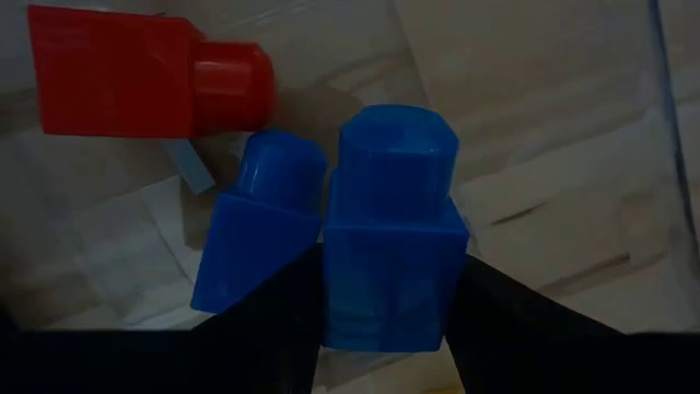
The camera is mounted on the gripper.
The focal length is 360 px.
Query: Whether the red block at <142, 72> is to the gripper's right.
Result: no
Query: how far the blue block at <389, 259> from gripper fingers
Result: 0.031 metres
